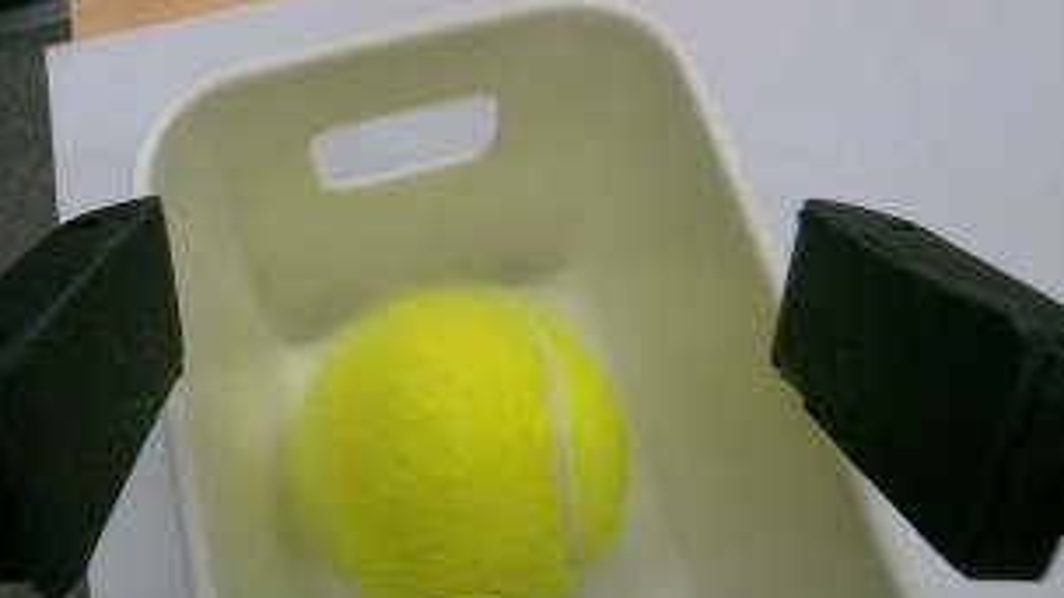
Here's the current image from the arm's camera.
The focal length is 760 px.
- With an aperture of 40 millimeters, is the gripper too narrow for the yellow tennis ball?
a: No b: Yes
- b
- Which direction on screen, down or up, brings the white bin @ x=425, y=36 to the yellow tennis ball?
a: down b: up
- a
